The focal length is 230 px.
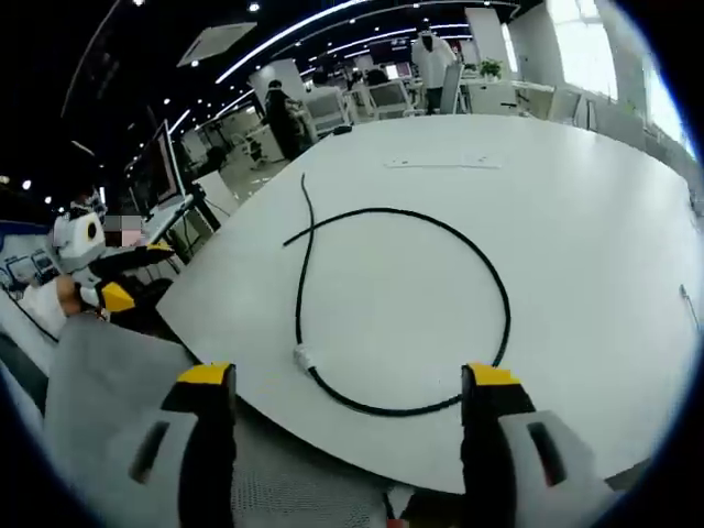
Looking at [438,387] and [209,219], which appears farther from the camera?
[209,219]

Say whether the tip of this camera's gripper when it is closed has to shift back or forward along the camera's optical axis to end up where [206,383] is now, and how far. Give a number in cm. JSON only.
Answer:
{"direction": "back", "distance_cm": 4.5}

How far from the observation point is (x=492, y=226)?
0.971 feet

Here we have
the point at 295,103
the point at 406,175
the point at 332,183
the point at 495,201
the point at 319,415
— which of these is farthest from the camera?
the point at 295,103

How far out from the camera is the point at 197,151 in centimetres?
425.2

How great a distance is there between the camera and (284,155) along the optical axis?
11.238 ft

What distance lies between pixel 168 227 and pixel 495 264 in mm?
692

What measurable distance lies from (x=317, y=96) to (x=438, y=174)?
99.77 inches

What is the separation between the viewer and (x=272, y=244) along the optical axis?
1.473 ft

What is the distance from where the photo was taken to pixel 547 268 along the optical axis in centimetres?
21.6

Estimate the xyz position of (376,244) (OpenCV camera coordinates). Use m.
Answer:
(0.037, -0.032, 0.348)

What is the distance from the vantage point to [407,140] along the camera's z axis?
25.64 inches

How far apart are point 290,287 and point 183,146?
6.220 metres

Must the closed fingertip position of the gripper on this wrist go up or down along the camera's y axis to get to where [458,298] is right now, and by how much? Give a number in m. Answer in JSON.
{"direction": "up", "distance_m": 0.025}

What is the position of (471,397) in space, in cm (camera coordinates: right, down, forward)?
(5.0, 5.5, 7.6)

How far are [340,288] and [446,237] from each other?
16.6cm

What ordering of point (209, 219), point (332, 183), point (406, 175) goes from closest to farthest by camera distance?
point (406, 175) < point (332, 183) < point (209, 219)

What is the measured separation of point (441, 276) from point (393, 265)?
0.068 m

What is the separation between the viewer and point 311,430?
0.613 ft

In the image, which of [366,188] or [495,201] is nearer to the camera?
[495,201]

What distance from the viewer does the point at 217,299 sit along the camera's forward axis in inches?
15.17

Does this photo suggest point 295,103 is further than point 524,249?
Yes

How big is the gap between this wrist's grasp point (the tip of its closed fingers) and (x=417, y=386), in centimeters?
10.2

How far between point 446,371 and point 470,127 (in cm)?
79.4

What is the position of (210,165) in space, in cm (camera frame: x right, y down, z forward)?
(-348.8, -247.5, 457.2)

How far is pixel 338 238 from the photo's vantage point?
390mm

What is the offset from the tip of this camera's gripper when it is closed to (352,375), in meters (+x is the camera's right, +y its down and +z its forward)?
(-0.003, 0.051, 0.095)
